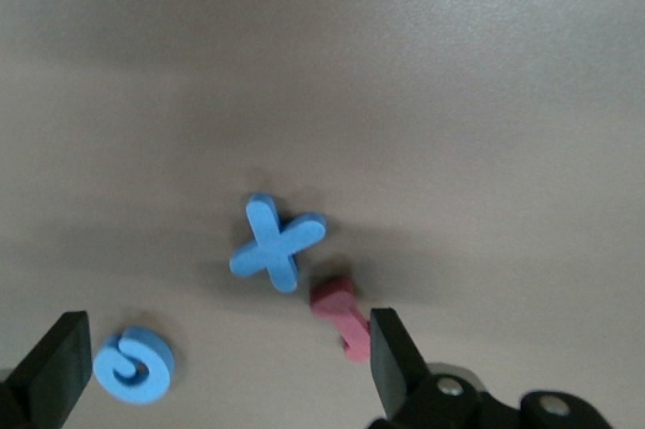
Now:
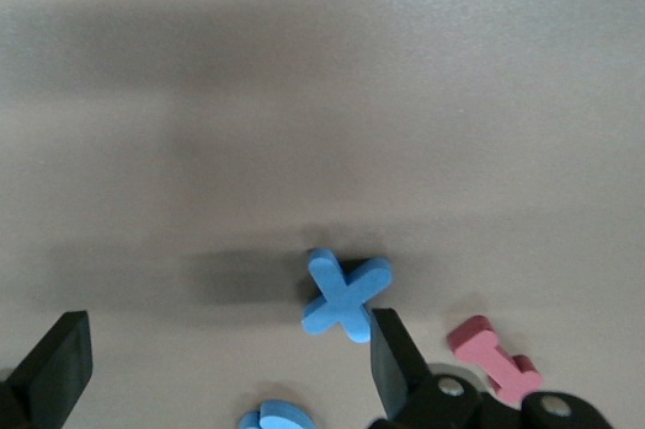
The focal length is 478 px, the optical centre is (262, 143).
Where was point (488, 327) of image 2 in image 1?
[347, 288]
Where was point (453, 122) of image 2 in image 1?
[344, 82]
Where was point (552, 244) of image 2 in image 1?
[419, 219]
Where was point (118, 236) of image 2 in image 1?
[6, 138]
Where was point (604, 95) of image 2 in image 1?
[489, 83]
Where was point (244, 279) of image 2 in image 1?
[124, 203]
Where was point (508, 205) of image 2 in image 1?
[385, 175]
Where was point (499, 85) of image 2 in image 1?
[392, 54]
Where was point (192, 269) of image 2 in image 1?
[75, 185]
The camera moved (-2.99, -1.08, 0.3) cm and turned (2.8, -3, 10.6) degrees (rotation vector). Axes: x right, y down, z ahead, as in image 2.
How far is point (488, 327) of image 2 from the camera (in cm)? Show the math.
Same point in image 1: (347, 288)
Lens distortion: small
Corrected for the turn = (347, 288) rotated by (-2.8, 3, -10.6) degrees = (403, 295)
Parallax in x = 403 - 488 = -85 px
Pixels from centre = 403 - 262 = 141 px
Depth = (focal length · move right - pixels from centre · move ahead) / parallax = (478 · (-2.99) - 141 · 0.3) / (-85) = (-1429.22 - 42.3) / (-85) = -1471.52 / (-85) = 17.3 cm
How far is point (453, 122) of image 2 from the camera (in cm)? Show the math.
Same point in image 1: (344, 82)
Lens distortion: small
Corrected for the turn = (344, 82) rotated by (-2.8, 3, -10.6) degrees = (359, 89)
Parallax in x = 359 - 453 = -94 px
Pixels from centre = 359 - 262 = 97 px
Depth = (focal length · move right - pixels from centre · move ahead) / parallax = (478 · (-2.99) - 97 · 0.3) / (-94) = (-1429.22 - 29.1) / (-94) = -1458.32 / (-94) = 15.5 cm
